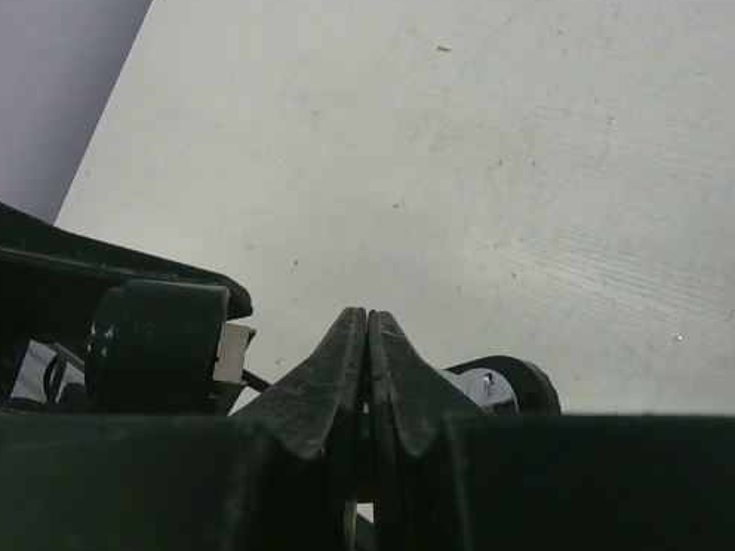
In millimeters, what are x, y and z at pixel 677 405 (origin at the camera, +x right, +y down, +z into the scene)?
(177, 74, 331)

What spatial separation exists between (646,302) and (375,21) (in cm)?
32.0

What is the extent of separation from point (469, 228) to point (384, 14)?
0.213 m

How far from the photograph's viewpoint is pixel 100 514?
0.031 meters

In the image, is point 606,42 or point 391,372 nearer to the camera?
point 391,372

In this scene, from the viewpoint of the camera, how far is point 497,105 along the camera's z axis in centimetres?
42.1

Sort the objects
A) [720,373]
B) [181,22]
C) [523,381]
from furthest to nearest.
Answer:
[181,22]
[523,381]
[720,373]

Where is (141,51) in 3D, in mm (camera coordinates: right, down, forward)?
(-254, -253, 646)

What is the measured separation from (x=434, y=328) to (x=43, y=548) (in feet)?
1.273

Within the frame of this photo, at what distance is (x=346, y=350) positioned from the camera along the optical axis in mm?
112

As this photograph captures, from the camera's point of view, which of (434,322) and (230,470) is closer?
(230,470)

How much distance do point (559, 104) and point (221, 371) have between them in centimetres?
35.2

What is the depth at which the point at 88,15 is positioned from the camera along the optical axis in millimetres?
665

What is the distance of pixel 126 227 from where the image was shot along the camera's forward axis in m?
0.598

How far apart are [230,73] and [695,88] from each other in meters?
0.409

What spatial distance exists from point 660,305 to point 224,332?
0.997ft

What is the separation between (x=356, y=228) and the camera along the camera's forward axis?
461 millimetres

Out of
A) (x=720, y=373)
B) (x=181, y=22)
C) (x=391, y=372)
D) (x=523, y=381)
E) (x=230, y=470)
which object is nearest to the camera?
(x=230, y=470)

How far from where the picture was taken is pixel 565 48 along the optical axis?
404 mm

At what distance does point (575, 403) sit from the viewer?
358 mm

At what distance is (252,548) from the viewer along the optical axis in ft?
0.123

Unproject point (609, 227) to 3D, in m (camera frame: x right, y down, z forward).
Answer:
(0.155, -0.031, 0.367)

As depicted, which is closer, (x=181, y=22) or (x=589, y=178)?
(x=589, y=178)
